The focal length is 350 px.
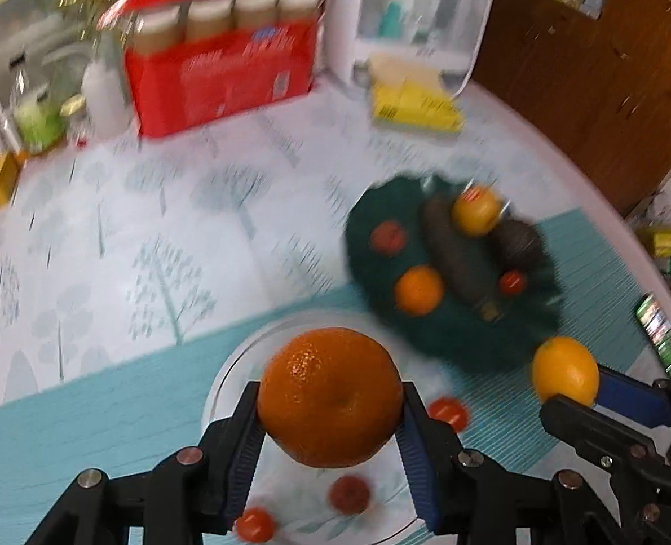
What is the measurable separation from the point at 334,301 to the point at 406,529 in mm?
202

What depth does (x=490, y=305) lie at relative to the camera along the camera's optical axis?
11.98 inches

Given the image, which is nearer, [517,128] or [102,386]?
[102,386]

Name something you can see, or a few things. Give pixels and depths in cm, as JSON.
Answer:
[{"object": "white container", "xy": [414, 23], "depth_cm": 45.3}, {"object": "white patterned plate", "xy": [237, 368], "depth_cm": 26.2}]

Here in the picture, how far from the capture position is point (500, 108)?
61.3cm

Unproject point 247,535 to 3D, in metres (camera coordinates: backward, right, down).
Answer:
(-0.173, -0.057, 0.170)

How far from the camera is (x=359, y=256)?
0.314 metres

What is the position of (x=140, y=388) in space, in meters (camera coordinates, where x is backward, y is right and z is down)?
(-0.240, -0.160, 0.092)

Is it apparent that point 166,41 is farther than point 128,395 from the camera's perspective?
Yes

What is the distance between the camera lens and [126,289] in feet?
0.953

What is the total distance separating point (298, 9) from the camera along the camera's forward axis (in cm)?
38.2

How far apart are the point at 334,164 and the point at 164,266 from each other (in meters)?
0.236

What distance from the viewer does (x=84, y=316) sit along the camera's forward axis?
0.268 meters

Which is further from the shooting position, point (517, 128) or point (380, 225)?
point (517, 128)

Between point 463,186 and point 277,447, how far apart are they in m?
0.343

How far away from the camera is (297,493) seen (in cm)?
21.1

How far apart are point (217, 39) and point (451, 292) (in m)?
0.403

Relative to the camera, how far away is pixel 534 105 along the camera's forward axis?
1.634 metres
